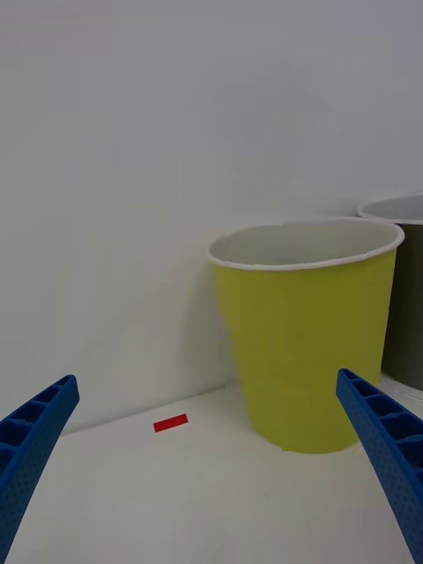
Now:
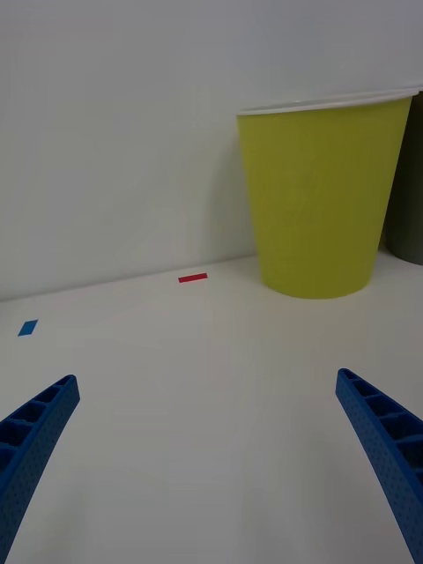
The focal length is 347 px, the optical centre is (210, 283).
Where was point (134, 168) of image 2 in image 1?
[96, 309]
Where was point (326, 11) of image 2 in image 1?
[288, 145]
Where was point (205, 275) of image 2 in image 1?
[185, 418]
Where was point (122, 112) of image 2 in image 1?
[81, 253]
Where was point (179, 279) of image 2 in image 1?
[154, 426]
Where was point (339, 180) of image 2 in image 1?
[331, 336]
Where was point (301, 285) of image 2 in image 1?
[297, 439]
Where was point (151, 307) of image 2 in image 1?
[122, 475]
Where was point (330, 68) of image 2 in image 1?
[297, 194]
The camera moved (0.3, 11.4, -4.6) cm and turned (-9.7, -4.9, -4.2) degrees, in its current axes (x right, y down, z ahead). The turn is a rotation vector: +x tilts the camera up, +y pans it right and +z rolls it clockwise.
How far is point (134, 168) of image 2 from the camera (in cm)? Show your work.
In image 1: (96, 309)
Lens distortion: small
With the camera's turn undone = (96, 309) rotated by (9.7, 4.9, 4.2) degrees = (128, 243)
Shift in y = 243 - 168 = 75 px
Pixels from centre = 243 - 283 = -40 px
Depth = (focal length × move down - pixels from centre × move ahead) / shift = (347 × 11.4 - (-40) × (-4.6)) / 75 = (3955.8 - 184) / 75 = 3771.8 / 75 = 50.3 cm
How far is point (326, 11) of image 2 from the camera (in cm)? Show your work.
In image 1: (288, 145)
Lens distortion: too large to triangulate
Depth ≈ 45.6 cm
